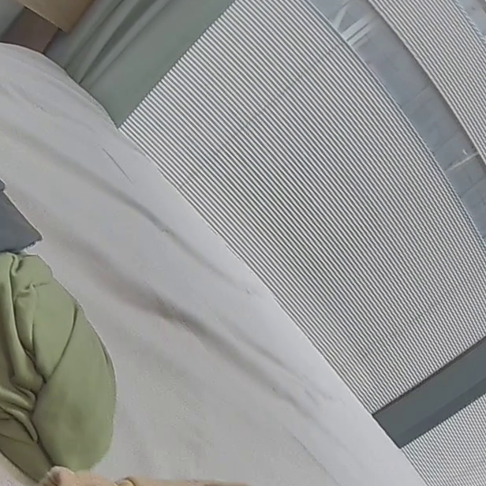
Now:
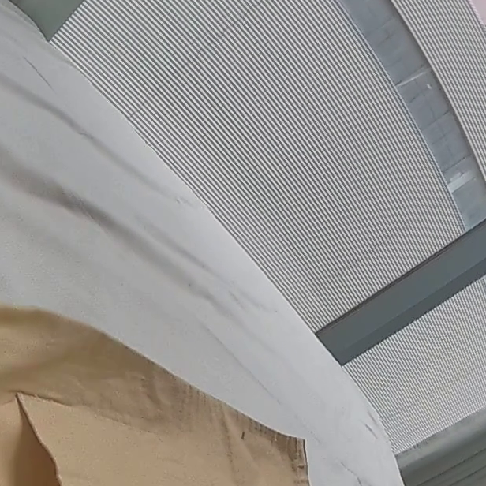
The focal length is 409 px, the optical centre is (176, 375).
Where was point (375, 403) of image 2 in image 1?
[432, 485]
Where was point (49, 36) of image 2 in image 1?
[118, 124]
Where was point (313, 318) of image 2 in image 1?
[370, 401]
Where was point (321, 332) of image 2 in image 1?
[379, 415]
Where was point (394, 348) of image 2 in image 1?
[452, 429]
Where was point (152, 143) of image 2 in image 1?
[215, 229]
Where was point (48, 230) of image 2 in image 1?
[153, 347]
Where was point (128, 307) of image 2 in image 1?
[228, 424]
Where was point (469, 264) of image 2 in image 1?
out of view
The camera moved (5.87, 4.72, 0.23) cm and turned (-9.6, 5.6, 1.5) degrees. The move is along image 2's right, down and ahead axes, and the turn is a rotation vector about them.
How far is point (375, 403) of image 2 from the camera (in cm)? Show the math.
Match in image 1: (432, 485)
Lens distortion: too large to triangulate
Depth: about 159.9 cm
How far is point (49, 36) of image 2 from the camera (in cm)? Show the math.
Match in image 1: (118, 124)
Lens distortion: too large to triangulate
Depth: about 81.3 cm
